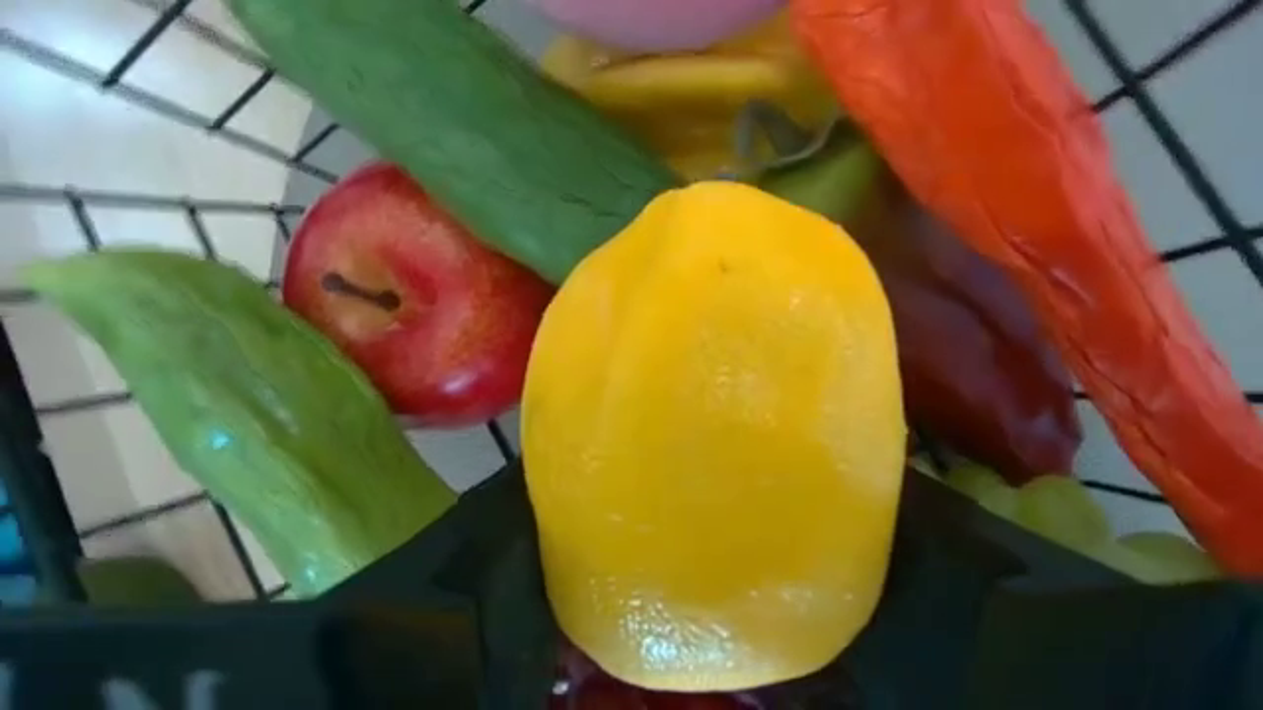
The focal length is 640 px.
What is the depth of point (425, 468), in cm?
15.8
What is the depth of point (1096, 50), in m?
0.172
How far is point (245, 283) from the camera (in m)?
0.147
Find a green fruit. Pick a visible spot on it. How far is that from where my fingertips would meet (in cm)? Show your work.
Where the fingertips would meet: pixel (689, 460), depth ≈ 10.9 cm
Green fruit: pixel (269, 415), depth ≈ 13.6 cm
Ahead = object depth - fingertip depth = 13.6 - 10.9 = 2.7 cm
Right of the fingertips ≈ -8.8 cm
Down from the fingertips ≈ -0.5 cm
Total distance = √(ahead² + right² + down²) = √(2.7² + (-8.8)² + (-0.5)²) = 9.2 cm
